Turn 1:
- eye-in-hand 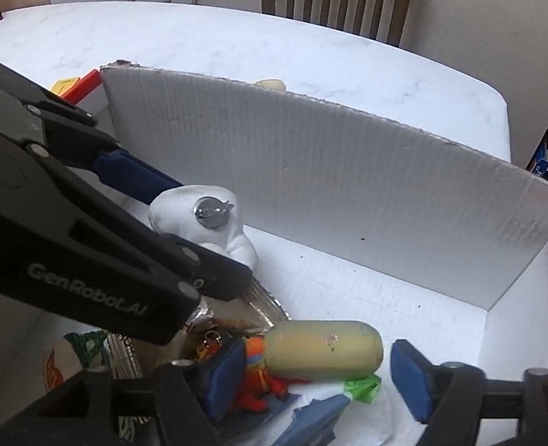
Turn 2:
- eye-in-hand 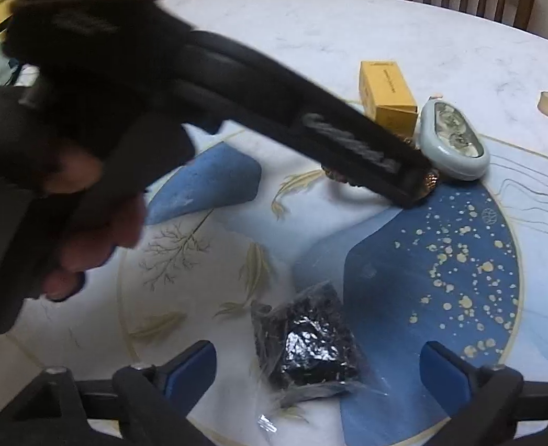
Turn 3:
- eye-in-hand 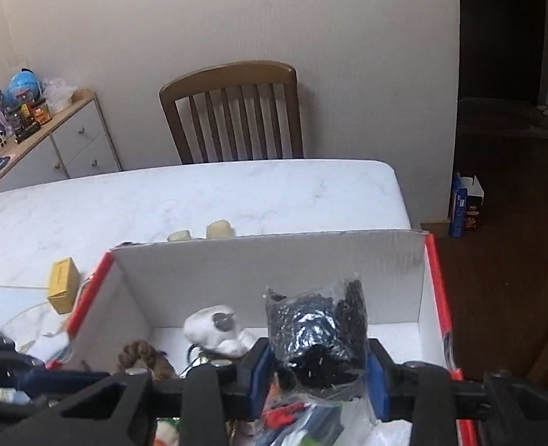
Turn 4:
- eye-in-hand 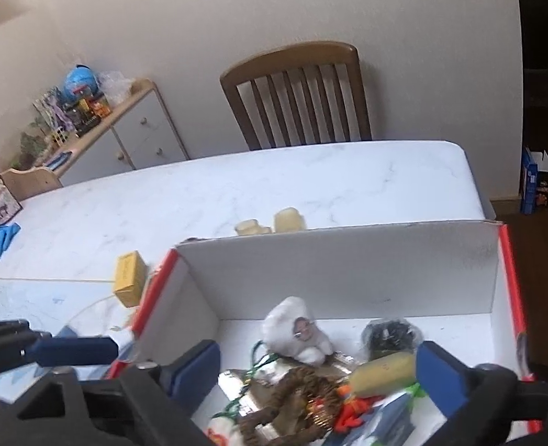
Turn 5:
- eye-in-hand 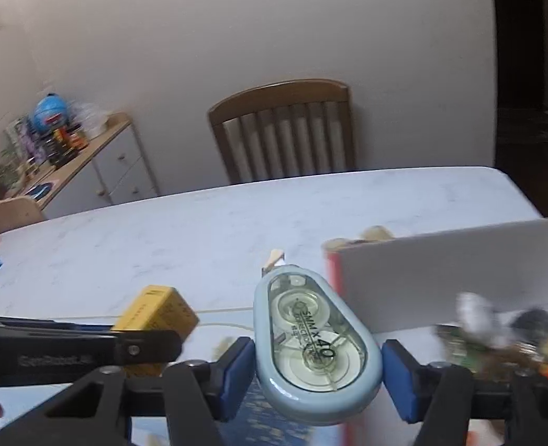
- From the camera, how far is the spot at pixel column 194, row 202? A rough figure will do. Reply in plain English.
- The range from the camera to the spot at pixel column 194, row 202 is 0.69 meters.
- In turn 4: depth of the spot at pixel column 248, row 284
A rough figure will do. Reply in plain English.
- The depth of the spot at pixel column 248, row 284 is 0.36 meters.
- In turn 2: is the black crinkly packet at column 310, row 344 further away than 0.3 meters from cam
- No
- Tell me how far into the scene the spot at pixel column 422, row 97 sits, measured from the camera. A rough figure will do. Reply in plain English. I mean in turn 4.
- The scene depth at the spot at pixel column 422, row 97 is 1.19 meters.
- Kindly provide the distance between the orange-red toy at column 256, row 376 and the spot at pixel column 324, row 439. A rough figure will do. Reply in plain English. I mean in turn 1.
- Taking depth into account, the orange-red toy at column 256, row 376 and the spot at pixel column 324, row 439 are 0.04 meters apart.
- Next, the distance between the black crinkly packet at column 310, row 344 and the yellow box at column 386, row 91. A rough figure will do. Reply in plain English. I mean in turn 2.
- The black crinkly packet at column 310, row 344 and the yellow box at column 386, row 91 are 0.20 meters apart.
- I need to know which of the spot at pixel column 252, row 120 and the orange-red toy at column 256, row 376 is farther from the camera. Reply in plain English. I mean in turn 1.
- Comparing the orange-red toy at column 256, row 376 and the spot at pixel column 252, row 120, the more distant object is the spot at pixel column 252, row 120.
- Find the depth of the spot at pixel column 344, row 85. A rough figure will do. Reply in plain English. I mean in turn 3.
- Along the camera's viewing axis, the spot at pixel column 344, row 85 is 1.22 meters out.
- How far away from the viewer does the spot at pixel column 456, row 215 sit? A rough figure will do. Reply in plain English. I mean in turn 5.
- Relative to the camera, the spot at pixel column 456, row 215 sits at a depth of 0.49 meters.
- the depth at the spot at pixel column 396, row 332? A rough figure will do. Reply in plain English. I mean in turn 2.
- The camera is separated from the spot at pixel column 396, row 332 by 0.19 meters.
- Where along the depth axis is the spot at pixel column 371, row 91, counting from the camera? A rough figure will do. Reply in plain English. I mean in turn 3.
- As far as I can tell, the spot at pixel column 371, row 91 is 1.21 meters from the camera.
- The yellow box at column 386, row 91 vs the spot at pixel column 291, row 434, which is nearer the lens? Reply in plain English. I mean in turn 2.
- When the yellow box at column 386, row 91 and the spot at pixel column 291, row 434 are compared by distance to the camera, the closer is the spot at pixel column 291, row 434.
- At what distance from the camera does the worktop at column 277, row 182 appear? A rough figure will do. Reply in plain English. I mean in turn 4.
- The camera sees the worktop at column 277, row 182 at a depth of 0.59 meters.
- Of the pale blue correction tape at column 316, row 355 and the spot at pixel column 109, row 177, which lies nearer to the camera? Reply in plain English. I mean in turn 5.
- Of the pale blue correction tape at column 316, row 355 and the spot at pixel column 109, row 177, nearest the camera position is the pale blue correction tape at column 316, row 355.
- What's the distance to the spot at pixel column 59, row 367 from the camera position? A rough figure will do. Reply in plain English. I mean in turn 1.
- The spot at pixel column 59, row 367 lies at roughly 0.15 meters from the camera.
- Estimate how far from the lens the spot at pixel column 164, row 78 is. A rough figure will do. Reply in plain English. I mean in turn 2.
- Along the camera's viewing axis, the spot at pixel column 164, row 78 is 0.10 meters out.
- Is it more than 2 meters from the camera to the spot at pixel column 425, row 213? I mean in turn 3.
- No
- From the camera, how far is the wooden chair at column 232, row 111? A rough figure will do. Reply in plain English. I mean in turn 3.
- The camera's distance to the wooden chair at column 232, row 111 comes out to 1.29 meters.
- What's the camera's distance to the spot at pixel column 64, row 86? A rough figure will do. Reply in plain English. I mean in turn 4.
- The z-distance from the camera to the spot at pixel column 64, row 86 is 1.34 meters.
